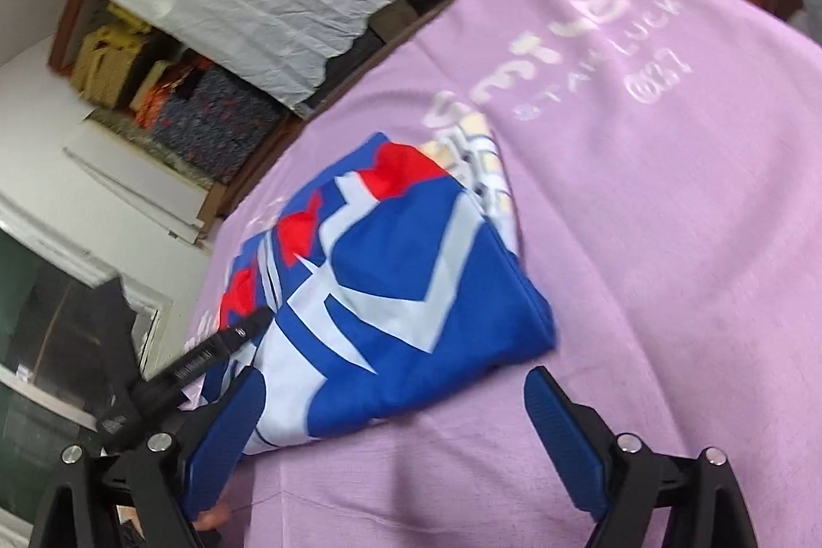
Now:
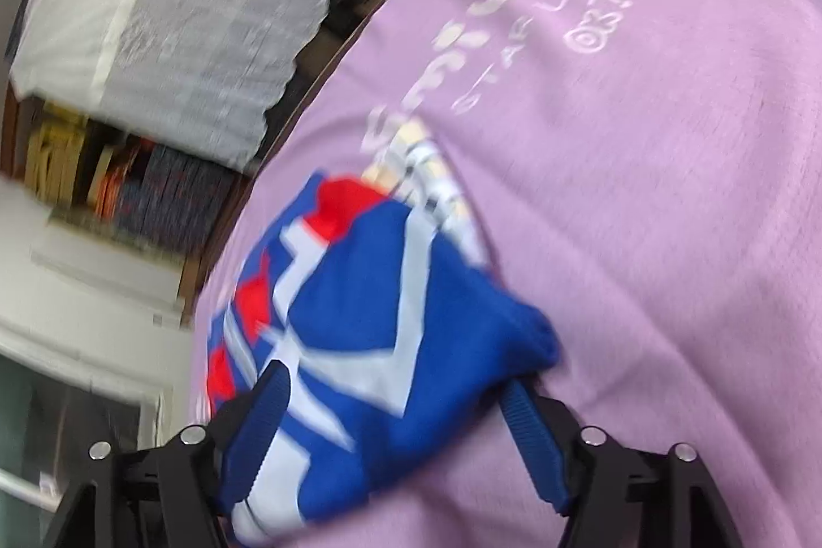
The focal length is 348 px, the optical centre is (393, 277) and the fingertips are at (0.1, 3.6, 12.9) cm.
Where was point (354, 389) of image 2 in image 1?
[382, 327]
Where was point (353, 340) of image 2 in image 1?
[388, 286]
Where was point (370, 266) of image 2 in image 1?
[416, 227]
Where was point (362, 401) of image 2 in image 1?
[387, 337]
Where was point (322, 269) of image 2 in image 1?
[371, 219]
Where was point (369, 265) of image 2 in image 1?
[415, 227]
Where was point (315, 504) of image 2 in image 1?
[325, 420]
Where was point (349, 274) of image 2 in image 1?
[395, 230]
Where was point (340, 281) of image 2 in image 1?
[385, 233]
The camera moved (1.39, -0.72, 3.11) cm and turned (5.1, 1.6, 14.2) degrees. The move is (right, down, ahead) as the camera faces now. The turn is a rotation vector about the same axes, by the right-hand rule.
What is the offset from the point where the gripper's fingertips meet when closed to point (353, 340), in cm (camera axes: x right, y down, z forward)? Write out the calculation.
In image 1: (388, 286)
Lens distortion: small
With the camera's turn undone = (388, 286) rotated by (-5.1, -1.6, -14.2) degrees = (385, 319)
Disparity in x = 385 - 353 = 32 px
Pixels from centre = 385 - 393 = -8 px
Depth = (focal length · move right - pixels from centre · move ahead) / disparity = (348 · 1.39 - (-8) · 3.11) / 32 = (483.72 - (-24.88)) / 32 = 508.6 / 32 = 15.9 cm
Right of the camera = (x - centre x) · depth / focal length = (353 - 393) · 15.9 / 348 = -1.8 cm
Down from the camera = (y - centre y) · depth / focal length = (340 - 277) · 15.9 / 348 = 2.9 cm
Offset = (right, down, depth) - fingertips = (-1.8, 2.9, 15.9) - (0.1, 3.6, 12.9) = (-1.9, -0.7, 3.0) cm
Between the fingers? no
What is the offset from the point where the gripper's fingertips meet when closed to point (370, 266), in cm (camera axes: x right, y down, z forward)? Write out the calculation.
In image 1: (416, 227)
Lens distortion: small
With the camera's turn undone = (416, 227) rotated by (-5.1, -1.6, -14.2) degrees = (397, 255)
Disparity in x = 397 - 370 = 27 px
Pixels from centre = 397 - 393 = 4 px
Depth = (focal length · move right - pixels from centre · move ahead) / disparity = (348 · 1.39 - 4 · 3.11) / 27 = (483.72 - 12.44) / 27 = 471.28 / 27 = 17.5 cm
Right of the camera = (x - centre x) · depth / focal length = (370 - 393) · 17.5 / 348 = -1.2 cm
Down from the camera = (y - centre y) · depth / focal length = (266 - 277) · 17.5 / 348 = -0.6 cm
Offset = (right, down, depth) - fingertips = (-1.2, -0.6, 17.5) - (0.1, 3.6, 12.9) = (-1.3, -4.2, 4.6) cm
Between the fingers? no
